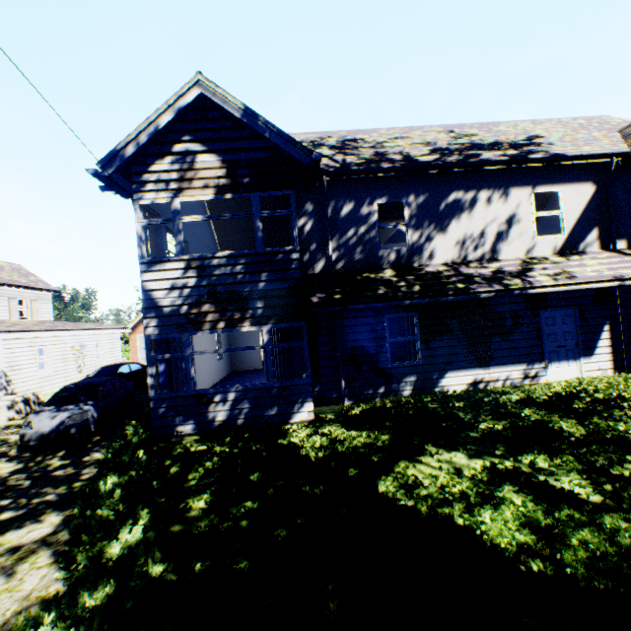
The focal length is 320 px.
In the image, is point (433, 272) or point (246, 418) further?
point (433, 272)

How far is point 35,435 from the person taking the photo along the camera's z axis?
9078 mm

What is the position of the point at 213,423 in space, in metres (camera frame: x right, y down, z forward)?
(-2.63, 2.78, 8.12)

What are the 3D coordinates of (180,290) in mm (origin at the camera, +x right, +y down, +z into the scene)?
(-3482, -651, 8164)

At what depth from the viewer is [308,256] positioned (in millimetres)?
9516

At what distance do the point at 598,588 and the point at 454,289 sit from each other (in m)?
6.50

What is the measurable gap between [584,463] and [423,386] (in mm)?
4601

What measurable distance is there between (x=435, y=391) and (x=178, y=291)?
7.84 metres

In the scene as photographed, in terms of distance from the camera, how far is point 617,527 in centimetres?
386

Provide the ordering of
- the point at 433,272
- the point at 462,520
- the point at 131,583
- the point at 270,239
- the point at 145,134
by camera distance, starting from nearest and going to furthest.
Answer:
the point at 131,583, the point at 462,520, the point at 145,134, the point at 433,272, the point at 270,239

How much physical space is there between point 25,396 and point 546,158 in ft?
74.2

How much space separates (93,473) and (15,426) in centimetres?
850

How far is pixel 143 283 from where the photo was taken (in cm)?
812

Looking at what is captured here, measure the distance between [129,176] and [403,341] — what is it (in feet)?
29.8

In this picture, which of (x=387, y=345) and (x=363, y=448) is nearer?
(x=363, y=448)

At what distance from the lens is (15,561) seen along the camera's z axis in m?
4.54

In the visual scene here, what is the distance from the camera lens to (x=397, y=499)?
4703 millimetres

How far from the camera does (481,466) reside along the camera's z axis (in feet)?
17.9

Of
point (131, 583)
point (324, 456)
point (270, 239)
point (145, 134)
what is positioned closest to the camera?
point (131, 583)

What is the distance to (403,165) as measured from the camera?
9516 millimetres

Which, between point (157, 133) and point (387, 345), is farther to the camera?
point (387, 345)

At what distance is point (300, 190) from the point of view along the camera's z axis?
376 inches

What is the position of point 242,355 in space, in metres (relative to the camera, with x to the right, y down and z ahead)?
(-4.47, 2.43, 19.19)
